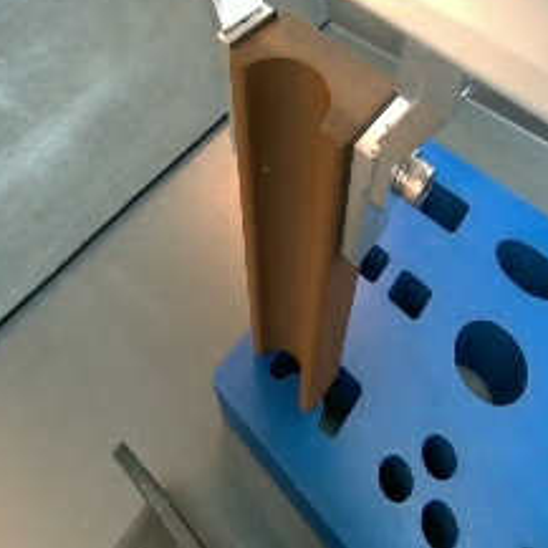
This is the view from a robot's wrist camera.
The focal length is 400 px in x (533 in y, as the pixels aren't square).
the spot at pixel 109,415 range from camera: 0.280 m
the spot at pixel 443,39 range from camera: 0.072 m
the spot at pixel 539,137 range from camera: 0.384 m
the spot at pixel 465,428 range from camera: 0.216 m
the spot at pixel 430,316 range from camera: 0.247 m
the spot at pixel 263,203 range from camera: 0.154 m
